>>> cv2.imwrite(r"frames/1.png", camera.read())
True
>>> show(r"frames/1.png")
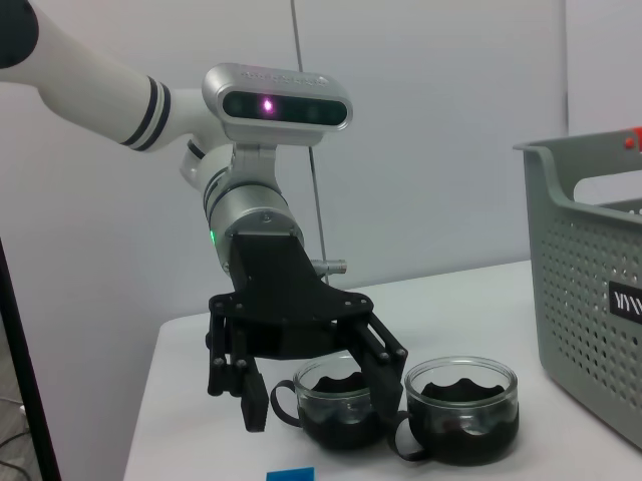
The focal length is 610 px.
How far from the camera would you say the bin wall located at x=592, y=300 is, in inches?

16.4 inches

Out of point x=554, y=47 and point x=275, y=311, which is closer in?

Point x=275, y=311

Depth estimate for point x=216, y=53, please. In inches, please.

30.8 inches

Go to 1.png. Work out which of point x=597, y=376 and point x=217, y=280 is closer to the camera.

Point x=597, y=376

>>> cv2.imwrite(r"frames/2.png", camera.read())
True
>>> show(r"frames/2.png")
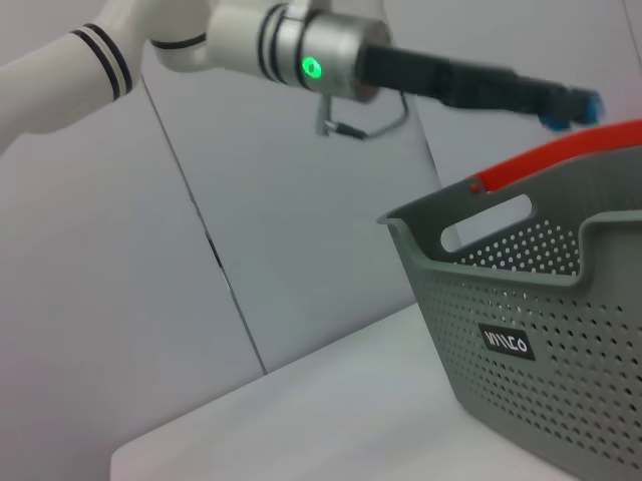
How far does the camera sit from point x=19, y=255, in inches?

31.5 inches

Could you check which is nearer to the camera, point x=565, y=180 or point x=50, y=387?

Point x=565, y=180

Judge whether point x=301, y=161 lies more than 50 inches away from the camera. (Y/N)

N

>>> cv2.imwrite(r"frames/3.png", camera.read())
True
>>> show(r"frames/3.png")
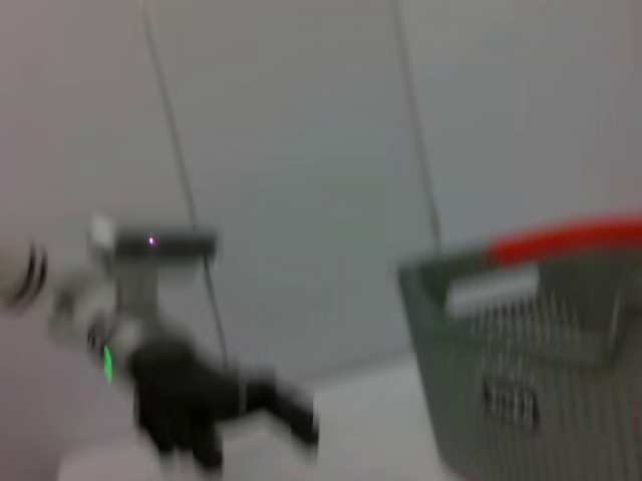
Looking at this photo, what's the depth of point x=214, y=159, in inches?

33.2 inches

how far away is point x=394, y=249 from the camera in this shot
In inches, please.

36.4 inches

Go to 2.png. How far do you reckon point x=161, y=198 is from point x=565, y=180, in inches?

20.5 inches

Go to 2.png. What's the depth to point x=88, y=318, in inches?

32.6 inches

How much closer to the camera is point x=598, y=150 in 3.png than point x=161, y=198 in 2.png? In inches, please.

6.5 inches

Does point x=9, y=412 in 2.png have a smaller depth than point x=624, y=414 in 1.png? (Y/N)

N

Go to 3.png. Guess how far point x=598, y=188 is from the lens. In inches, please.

26.9 inches

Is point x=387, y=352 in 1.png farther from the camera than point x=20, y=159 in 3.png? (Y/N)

N

